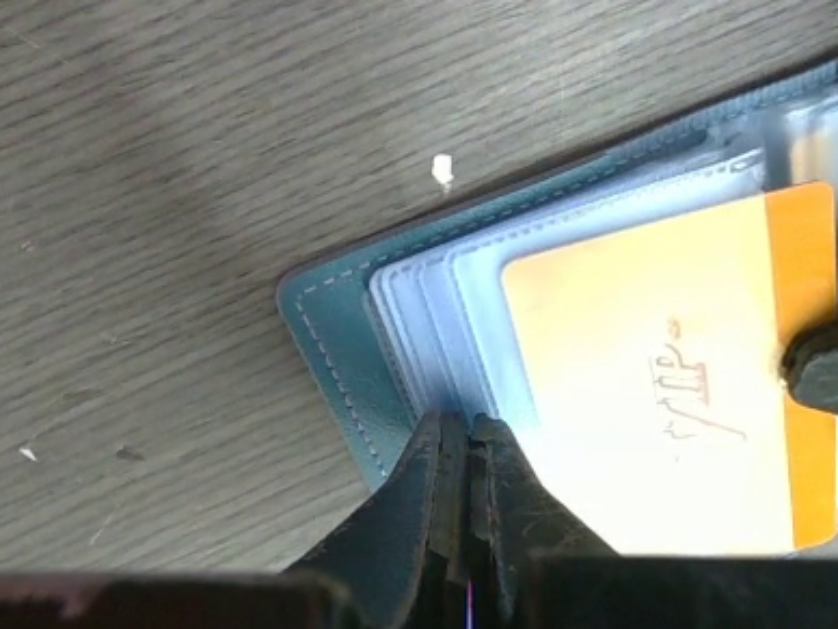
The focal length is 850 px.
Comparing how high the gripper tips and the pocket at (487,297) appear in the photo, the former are lower.
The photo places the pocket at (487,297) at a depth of 6 in.
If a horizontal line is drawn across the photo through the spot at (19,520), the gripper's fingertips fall above it.
